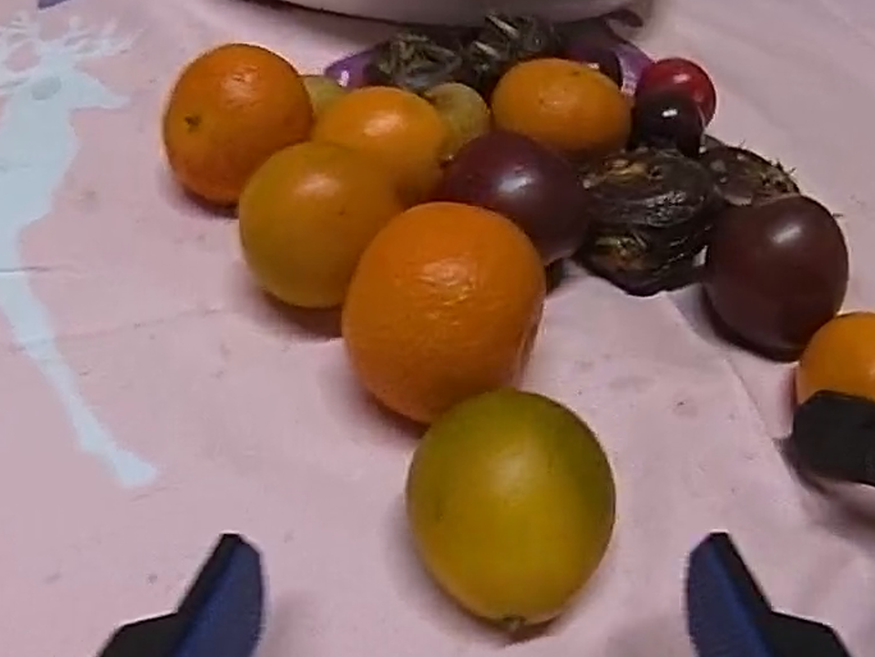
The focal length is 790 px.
One person says the yellow-orange citrus fruit near (445, 292) is left of the red fruit near (673, 73) in the camera view; another says right. Which word did the mistaken person use: left or right?
Right.

Towing the red fruit near (673, 73) and the yellow-orange citrus fruit near (445, 292) away from the lens together, is the red fruit near (673, 73) the trailing one?
No.

If the image were spun a whole turn in its own plane, would the red fruit near (673, 73) lie to the left or right of the yellow-orange citrus fruit near (445, 292)?
Right.

